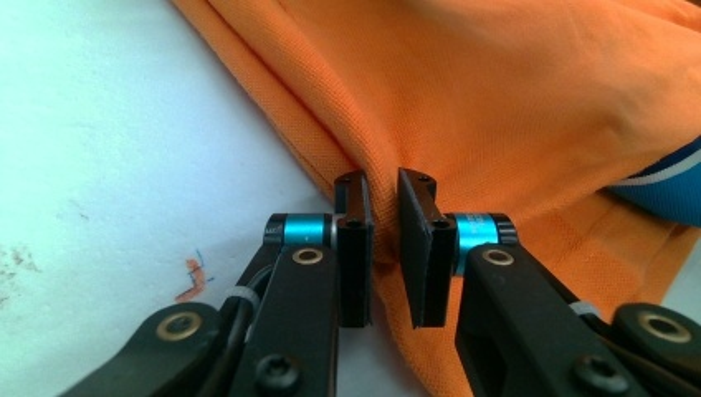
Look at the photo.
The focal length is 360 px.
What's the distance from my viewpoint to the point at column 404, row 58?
5.8 inches, roughly.

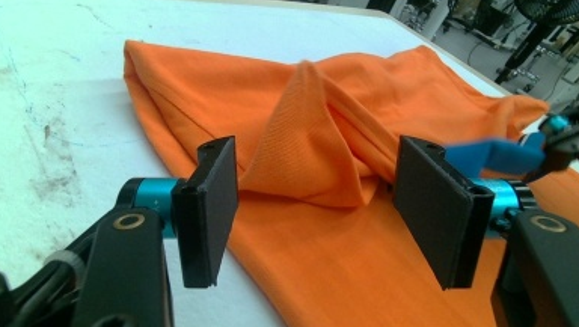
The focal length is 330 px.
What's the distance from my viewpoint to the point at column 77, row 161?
6.6 inches, roughly.

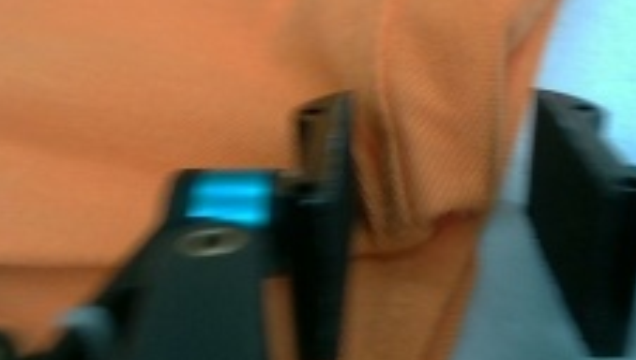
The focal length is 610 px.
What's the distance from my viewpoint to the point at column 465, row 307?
3.7 inches, roughly.

